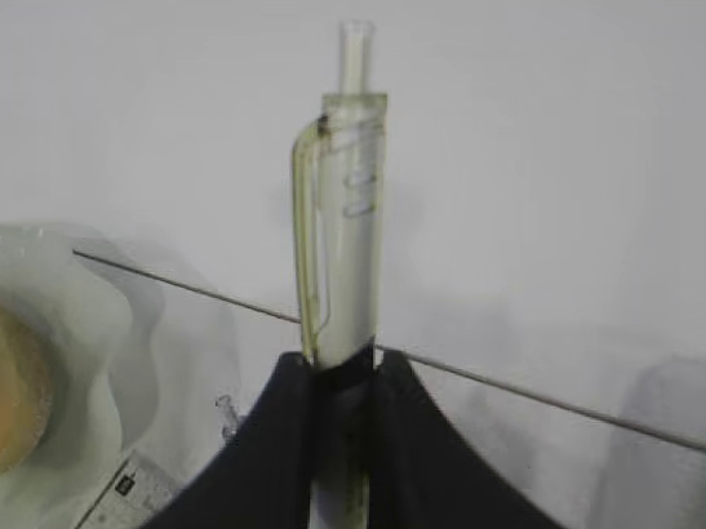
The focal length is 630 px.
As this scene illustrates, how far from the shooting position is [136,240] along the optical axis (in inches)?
16.43

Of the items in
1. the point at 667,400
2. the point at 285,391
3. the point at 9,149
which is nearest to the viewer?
the point at 285,391

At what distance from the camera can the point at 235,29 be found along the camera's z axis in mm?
515

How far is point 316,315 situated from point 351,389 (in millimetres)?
15

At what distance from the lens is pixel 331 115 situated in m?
0.100

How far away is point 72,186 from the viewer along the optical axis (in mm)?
445

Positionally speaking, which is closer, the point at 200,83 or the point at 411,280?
the point at 411,280

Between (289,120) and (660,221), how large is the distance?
0.256 m

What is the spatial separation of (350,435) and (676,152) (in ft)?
1.252

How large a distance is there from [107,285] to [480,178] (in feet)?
0.790

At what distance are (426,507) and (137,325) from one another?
13.51 inches

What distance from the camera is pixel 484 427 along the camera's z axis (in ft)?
1.107

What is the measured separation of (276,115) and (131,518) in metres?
0.326

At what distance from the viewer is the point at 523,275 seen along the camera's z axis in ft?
1.251

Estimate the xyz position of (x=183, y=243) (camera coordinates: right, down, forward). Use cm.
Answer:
(-11.1, -1.4, 41.4)

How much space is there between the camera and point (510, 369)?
0.353 m

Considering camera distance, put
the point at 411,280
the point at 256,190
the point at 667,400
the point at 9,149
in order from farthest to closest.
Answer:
the point at 9,149
the point at 256,190
the point at 411,280
the point at 667,400

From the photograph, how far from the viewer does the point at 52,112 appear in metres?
0.484

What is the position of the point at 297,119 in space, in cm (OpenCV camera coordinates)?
(-4.1, -10.7, 46.0)

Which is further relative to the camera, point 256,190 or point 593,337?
point 256,190

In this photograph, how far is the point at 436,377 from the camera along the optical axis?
1.160ft

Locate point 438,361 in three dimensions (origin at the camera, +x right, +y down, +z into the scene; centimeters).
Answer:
(4.8, 5.5, 35.9)
